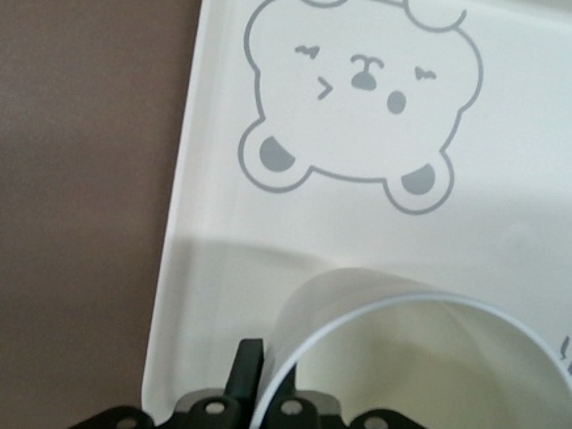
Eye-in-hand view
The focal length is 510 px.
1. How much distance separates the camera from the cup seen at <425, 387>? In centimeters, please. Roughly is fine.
around 19 cm
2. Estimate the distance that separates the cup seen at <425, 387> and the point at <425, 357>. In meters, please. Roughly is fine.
around 0.01 m
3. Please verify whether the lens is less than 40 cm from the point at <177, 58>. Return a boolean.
true
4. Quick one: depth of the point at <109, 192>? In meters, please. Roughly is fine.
around 0.21 m
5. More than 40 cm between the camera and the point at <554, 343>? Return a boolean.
false
